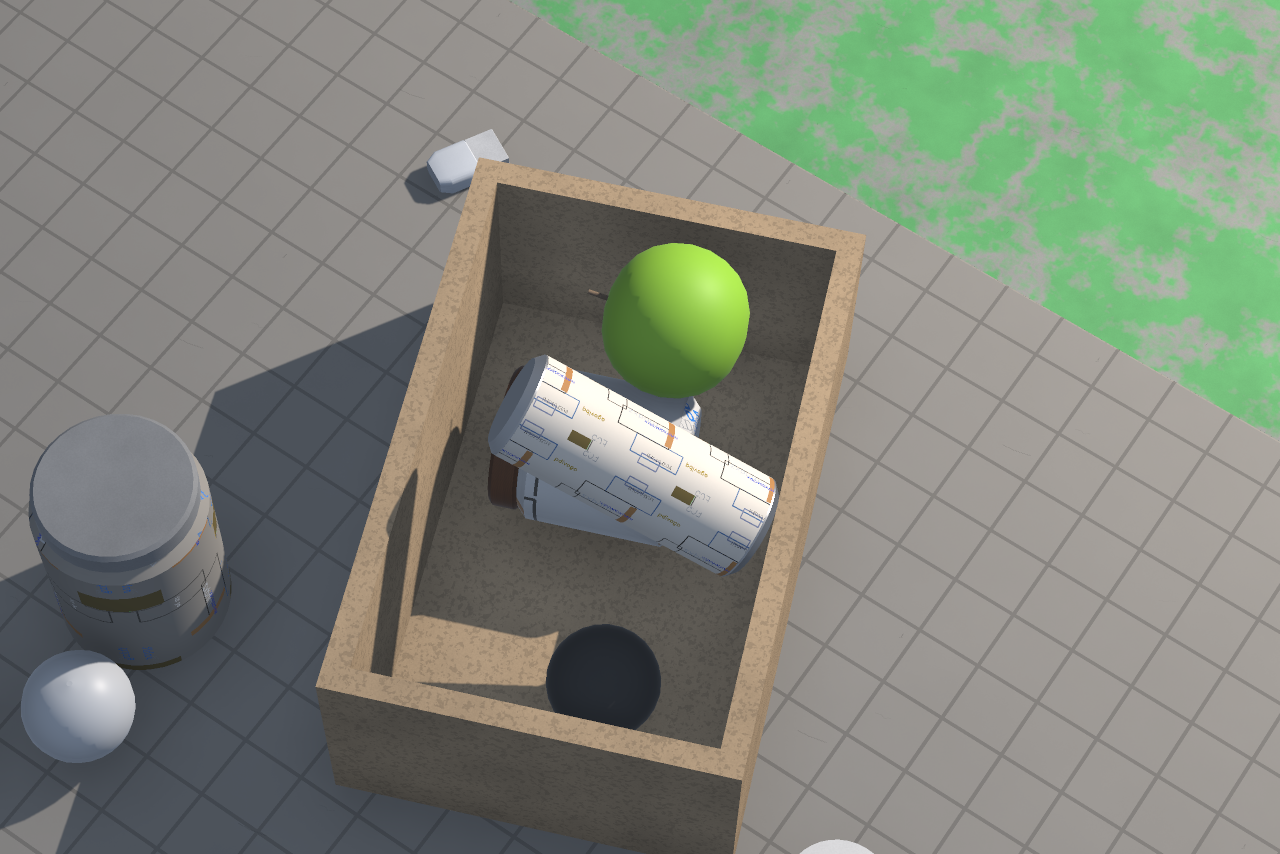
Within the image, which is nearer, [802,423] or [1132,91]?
[802,423]

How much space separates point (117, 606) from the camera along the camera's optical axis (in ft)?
4.577

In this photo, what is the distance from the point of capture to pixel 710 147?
1625 mm

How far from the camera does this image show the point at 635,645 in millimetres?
1420

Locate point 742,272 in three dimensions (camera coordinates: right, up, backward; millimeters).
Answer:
(52, 79, -1489)

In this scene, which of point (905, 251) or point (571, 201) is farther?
point (905, 251)

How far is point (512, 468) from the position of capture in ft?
4.765

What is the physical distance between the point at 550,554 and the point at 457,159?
0.243 m

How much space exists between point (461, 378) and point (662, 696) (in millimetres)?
191

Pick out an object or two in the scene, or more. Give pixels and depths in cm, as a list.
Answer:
- jar [130,541]: 136.4 cm
- plug [462,161]: 160.1 cm

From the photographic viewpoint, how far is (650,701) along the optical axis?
1.420 meters

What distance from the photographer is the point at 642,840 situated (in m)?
1.409

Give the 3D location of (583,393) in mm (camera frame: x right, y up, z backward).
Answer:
(-26, 16, -1357)

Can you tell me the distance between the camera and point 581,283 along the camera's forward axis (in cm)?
153.5

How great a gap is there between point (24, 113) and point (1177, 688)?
0.707 m

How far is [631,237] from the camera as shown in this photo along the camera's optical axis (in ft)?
4.870

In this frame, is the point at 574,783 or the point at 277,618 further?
the point at 277,618

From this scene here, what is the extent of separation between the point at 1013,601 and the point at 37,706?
49.2 centimetres
